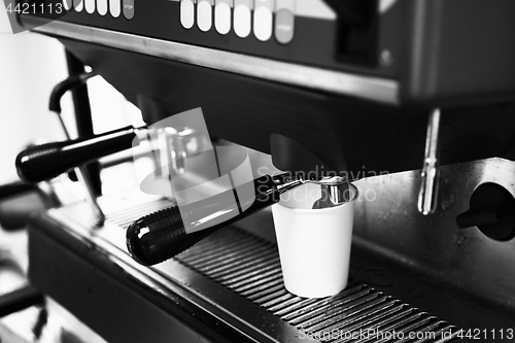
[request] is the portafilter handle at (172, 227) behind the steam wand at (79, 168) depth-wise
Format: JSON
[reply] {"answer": false}
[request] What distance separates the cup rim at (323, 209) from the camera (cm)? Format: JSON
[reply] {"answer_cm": 84.2}
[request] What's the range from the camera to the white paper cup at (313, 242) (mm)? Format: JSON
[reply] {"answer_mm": 854}
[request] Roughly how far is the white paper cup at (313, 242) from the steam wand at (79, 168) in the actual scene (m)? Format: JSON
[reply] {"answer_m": 0.358}
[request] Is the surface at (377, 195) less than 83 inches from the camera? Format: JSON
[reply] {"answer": true}
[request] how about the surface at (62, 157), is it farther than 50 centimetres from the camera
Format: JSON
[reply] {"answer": true}
